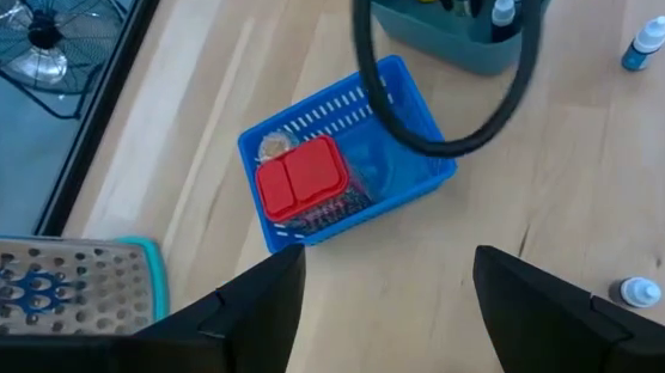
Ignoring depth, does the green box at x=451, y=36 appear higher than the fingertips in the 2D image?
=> Yes
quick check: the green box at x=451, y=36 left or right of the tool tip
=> Right
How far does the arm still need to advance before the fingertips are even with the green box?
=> 225 millimeters
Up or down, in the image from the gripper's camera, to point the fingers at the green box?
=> Up
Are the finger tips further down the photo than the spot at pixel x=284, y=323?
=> No
